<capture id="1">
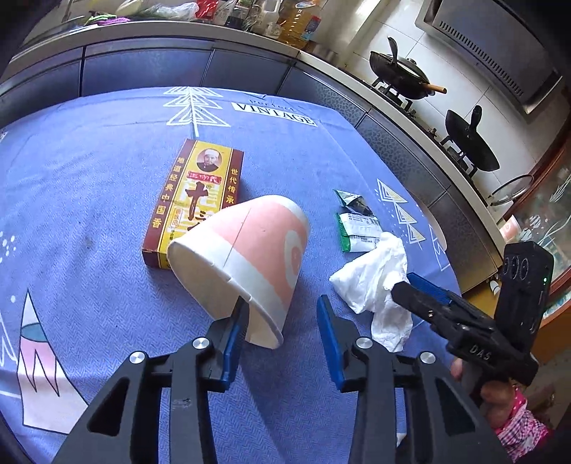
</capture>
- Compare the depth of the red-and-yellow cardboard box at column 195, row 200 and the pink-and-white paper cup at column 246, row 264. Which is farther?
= red-and-yellow cardboard box
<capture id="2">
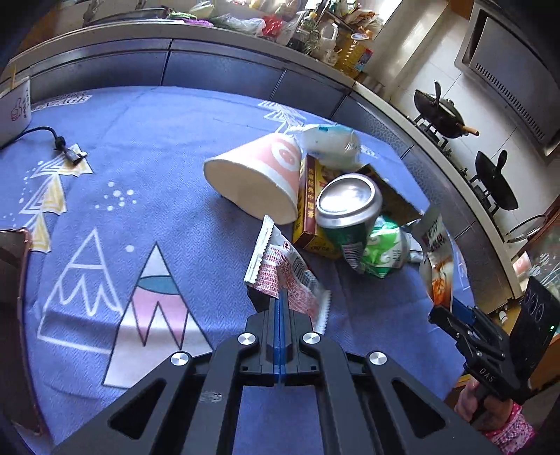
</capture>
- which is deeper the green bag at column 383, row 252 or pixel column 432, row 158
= pixel column 432, row 158
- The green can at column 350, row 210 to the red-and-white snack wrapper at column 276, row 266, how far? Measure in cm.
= 6.7
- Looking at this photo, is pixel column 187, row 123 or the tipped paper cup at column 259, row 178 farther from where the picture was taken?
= pixel column 187, row 123
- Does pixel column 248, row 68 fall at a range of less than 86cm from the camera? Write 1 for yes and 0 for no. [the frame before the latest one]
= 1
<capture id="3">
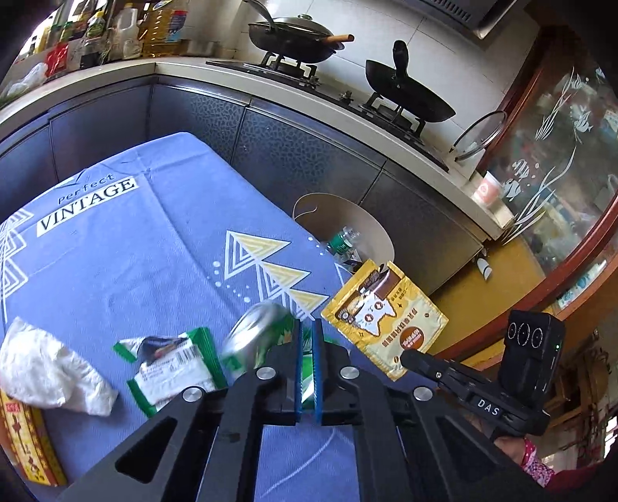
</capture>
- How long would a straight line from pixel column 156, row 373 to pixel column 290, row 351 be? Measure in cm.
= 13.0
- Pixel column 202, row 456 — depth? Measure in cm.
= 5.0
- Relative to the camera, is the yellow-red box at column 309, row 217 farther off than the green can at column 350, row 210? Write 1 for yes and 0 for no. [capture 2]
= 1
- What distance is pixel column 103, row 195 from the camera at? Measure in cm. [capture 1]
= 13.6
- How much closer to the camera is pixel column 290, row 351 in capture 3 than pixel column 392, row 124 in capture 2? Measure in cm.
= 57.7
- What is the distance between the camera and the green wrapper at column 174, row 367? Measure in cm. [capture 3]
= 15.4
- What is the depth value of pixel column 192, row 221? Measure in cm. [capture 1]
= 13.5
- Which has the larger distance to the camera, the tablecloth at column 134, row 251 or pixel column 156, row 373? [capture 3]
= tablecloth at column 134, row 251
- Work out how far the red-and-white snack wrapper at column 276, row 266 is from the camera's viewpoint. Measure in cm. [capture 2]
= 12.7
